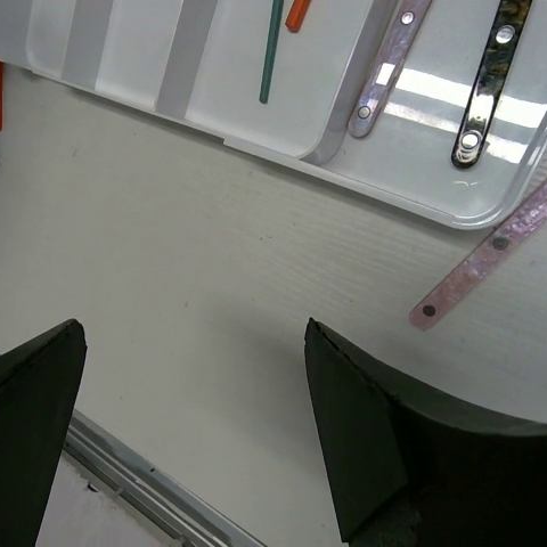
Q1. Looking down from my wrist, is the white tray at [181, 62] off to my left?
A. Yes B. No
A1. A

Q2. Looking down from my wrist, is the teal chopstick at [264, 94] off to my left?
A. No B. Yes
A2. A

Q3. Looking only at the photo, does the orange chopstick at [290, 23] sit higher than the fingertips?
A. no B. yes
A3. B

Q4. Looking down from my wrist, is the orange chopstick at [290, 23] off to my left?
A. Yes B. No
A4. B

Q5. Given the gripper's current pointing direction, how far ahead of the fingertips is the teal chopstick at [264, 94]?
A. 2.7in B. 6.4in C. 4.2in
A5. B

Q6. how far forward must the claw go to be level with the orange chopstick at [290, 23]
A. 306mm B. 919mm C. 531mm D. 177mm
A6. D

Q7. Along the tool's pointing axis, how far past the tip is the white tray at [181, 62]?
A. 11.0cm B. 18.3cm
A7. B

